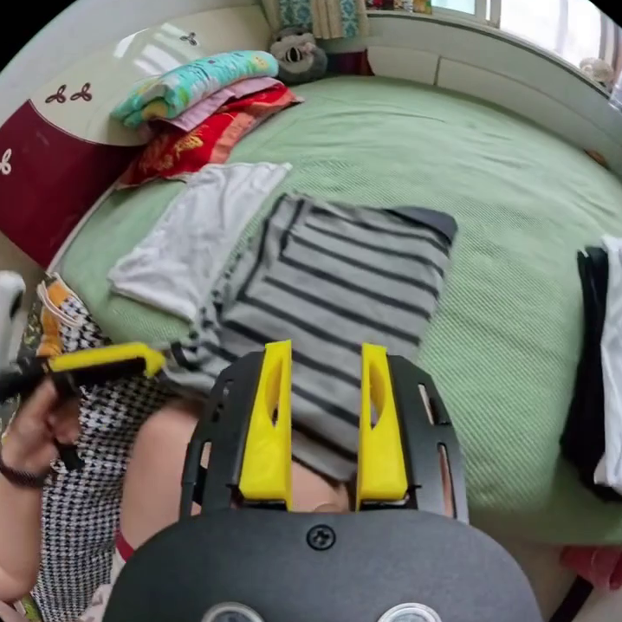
<question>Where along the depth axis is the spot at (161, 223), counting from the camera?</question>
<answer>~47.4 centimetres</answer>
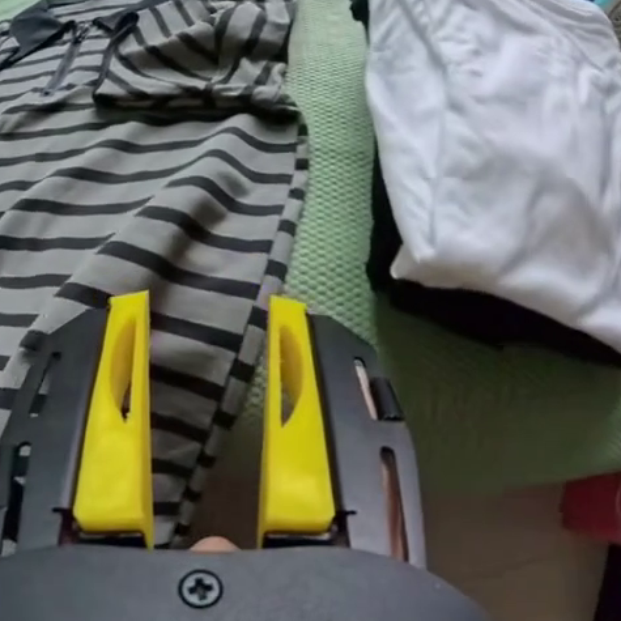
<question>Where along the depth axis is the spot at (245, 29), counting from the camera?</question>
<answer>~30.4 centimetres</answer>
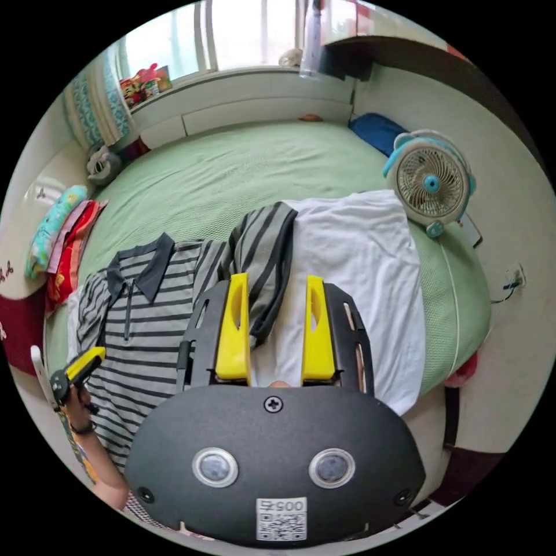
<question>Where along the depth axis is the spot at (275, 304), counting from the camera?</question>
<answer>~17.7 centimetres</answer>
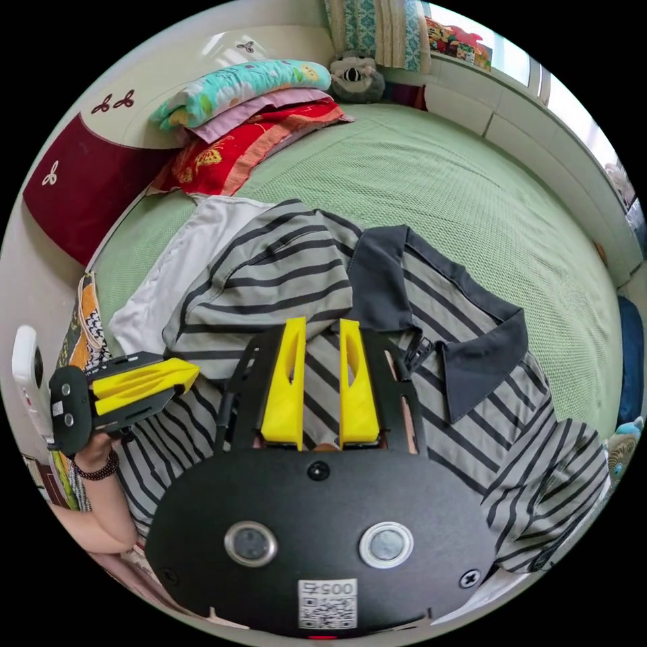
<question>Where along the depth axis is the spot at (443, 314), counting from the camera?</question>
<answer>~20.6 centimetres</answer>
